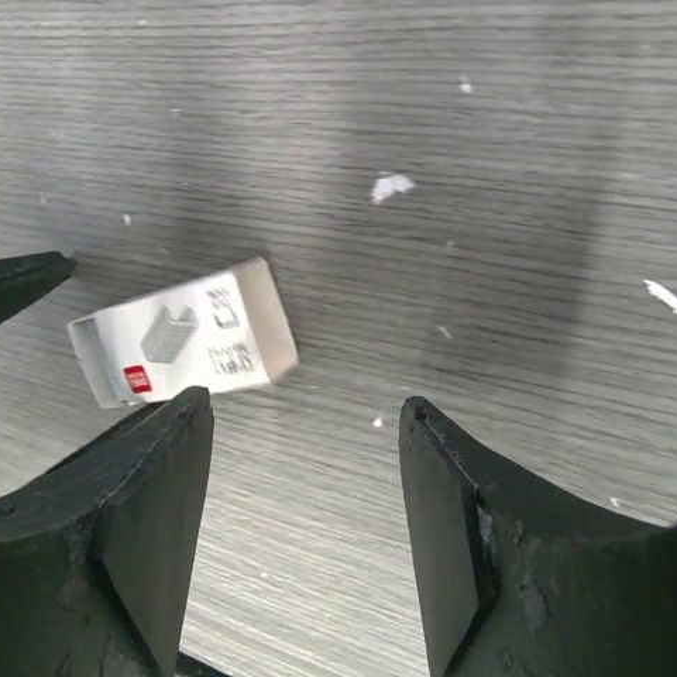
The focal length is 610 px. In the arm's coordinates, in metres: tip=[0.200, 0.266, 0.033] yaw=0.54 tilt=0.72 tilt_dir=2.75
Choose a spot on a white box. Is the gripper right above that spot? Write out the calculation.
White box: at (198, 334)
Going straight down, the gripper lands at: (340, 379)
Error right in the image ≈ -0.033 m
Error up in the image ≈ 0.013 m
Image right, in the arm's axes = (cos(yaw), sin(yaw)) = (cos(0.54), sin(0.54)) = (0.858, 0.514)
Image up, in the arm's axes = (-sin(yaw), cos(yaw)) = (-0.514, 0.858)
Move = error right · image right + error up · image up = -0.033 · (0.858, 0.514) + 0.013 · (-0.514, 0.858) = (-0.035, -0.006) m
Goal = tip + move = (0.200, 0.266) + (-0.035, -0.006) = (0.165, 0.260) m
Length of the move = √((-0.035)² + (-0.006)²) = 0.036 m
Lined up (within 0.02 m)? 0.036 ≥ 0.02, so no
